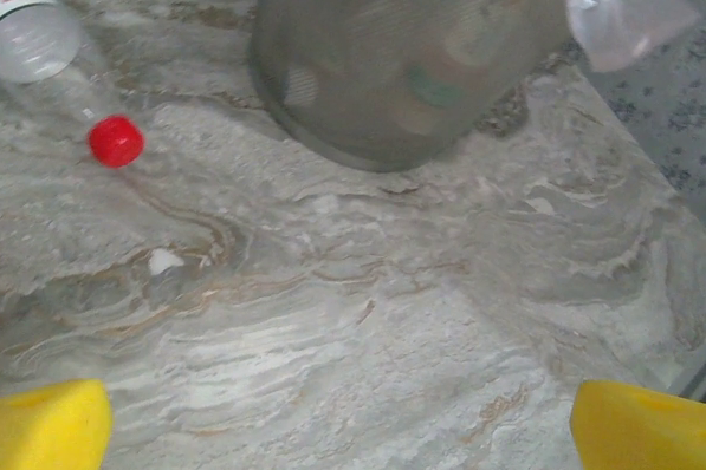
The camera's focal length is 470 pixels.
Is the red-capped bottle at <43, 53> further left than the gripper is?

yes

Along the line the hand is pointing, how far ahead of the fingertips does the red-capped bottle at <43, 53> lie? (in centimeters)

About 26.6cm, forward only.

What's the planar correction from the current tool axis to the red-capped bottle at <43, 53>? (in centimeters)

It's 20.4cm to the left and 4.7cm up.

